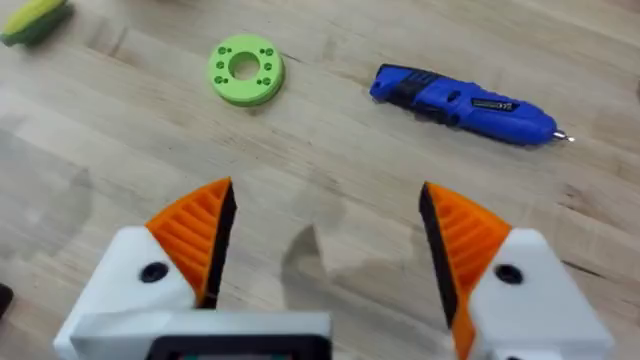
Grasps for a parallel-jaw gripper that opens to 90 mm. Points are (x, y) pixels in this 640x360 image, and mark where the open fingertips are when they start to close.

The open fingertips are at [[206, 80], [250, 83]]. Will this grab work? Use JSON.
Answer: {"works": false, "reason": "finger_hits_object"}

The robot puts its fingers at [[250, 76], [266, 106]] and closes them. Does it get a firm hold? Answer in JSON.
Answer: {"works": true}

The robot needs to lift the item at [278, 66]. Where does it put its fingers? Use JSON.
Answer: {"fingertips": [[207, 91], [248, 72]]}

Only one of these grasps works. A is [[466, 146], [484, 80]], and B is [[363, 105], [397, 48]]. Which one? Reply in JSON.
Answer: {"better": "A", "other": "off_balance"}

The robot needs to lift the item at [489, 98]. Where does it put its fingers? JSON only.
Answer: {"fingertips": [[449, 138], [468, 78]]}

